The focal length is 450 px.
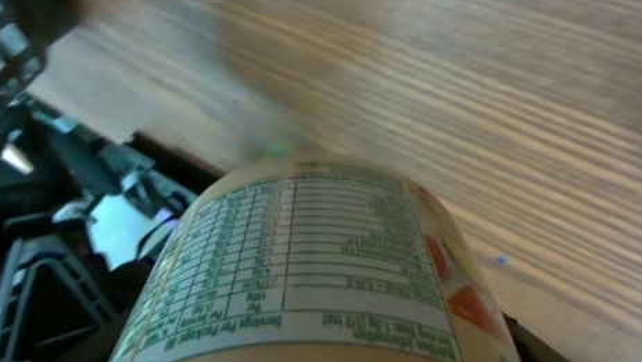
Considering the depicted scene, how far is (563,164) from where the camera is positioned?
195 millimetres

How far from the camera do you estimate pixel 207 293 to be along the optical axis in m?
0.065

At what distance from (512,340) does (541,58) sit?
12.6 centimetres

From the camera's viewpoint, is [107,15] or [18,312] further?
[107,15]

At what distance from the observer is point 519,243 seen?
25.4cm

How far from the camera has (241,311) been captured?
60mm

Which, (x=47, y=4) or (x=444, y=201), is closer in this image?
(x=444, y=201)

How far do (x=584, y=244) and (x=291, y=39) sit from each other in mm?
180

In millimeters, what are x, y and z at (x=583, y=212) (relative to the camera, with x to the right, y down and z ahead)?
(122, 15, 210)

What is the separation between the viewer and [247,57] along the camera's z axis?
263 millimetres

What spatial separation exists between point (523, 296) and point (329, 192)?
0.260m

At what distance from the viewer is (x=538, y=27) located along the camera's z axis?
15.5 cm

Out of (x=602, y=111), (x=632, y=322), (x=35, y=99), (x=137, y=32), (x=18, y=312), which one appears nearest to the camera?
(x=602, y=111)

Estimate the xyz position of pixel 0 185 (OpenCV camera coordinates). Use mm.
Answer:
(-183, 2, 254)

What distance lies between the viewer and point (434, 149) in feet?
0.768

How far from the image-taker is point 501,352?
2.60 inches

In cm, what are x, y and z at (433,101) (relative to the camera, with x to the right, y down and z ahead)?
(5.2, -3.7, 20.9)

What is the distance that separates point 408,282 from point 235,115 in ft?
0.910

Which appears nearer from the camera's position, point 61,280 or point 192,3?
point 61,280

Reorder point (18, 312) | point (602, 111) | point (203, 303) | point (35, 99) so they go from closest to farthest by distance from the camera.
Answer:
point (203, 303) < point (602, 111) < point (18, 312) < point (35, 99)

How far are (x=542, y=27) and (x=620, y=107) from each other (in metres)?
0.042

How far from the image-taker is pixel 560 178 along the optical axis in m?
0.202

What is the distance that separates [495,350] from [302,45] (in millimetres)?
192
